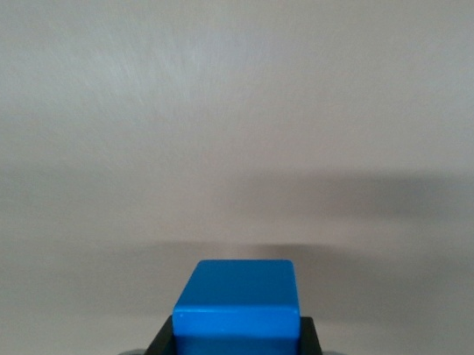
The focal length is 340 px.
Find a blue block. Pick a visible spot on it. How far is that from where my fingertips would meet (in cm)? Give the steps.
Where the fingertips would meet: at (242, 335), depth ≈ 16.4 cm
Blue block: at (237, 345), depth ≈ 13.2 cm
Ahead = object depth - fingertip depth = 13.2 - 16.4 = -3.2 cm
Right of the fingertips ≈ 0.0 cm
Down from the fingertips ≈ -0.7 cm
Distance = √(ahead² + right² + down²) = √((-3.2)² + 0.0² + (-0.7)²) = 3.3 cm
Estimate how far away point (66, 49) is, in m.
0.209
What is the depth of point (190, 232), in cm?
23.5
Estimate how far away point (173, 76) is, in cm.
21.1
